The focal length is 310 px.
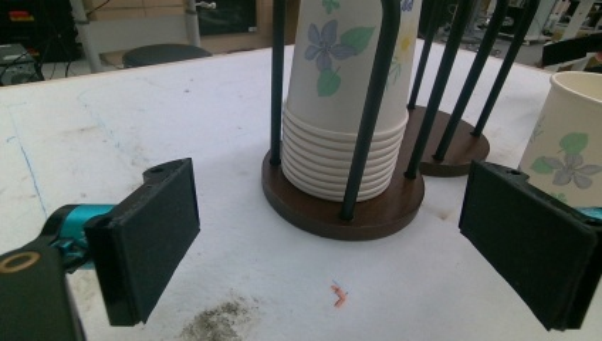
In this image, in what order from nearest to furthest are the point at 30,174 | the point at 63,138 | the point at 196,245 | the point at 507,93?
1. the point at 196,245
2. the point at 30,174
3. the point at 63,138
4. the point at 507,93

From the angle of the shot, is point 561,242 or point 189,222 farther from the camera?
point 189,222

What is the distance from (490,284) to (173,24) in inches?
74.14

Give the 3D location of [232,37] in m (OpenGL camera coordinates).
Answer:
(-0.545, 1.064, -2.474)

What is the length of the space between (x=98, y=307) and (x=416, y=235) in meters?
0.160

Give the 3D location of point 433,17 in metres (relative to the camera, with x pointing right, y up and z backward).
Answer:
(0.110, 0.124, -0.249)

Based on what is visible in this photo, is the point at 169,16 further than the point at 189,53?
Yes

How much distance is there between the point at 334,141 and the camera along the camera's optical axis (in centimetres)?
15.7

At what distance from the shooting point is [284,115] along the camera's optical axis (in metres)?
0.176

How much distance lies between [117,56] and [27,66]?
372 millimetres

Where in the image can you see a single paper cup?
(568, 147)

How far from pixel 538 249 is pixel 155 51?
130.4cm

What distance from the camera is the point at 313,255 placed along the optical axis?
160 mm

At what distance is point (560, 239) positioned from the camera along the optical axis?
6.5 centimetres

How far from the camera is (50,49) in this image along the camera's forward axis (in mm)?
1829

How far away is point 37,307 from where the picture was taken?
47mm

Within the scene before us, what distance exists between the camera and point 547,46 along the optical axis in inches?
12.92

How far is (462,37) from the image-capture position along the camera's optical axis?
0.519ft
